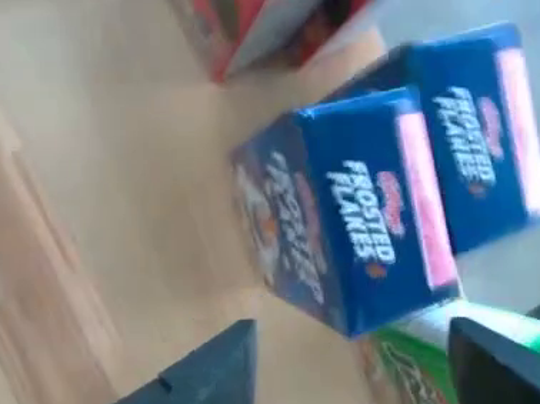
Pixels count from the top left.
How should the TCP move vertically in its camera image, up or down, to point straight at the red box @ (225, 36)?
up

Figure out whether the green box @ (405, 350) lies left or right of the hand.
right

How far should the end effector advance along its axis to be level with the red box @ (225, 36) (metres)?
roughly 0.144 m

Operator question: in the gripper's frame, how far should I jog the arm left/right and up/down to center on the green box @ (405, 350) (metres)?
right 0.028 m and down 0.053 m

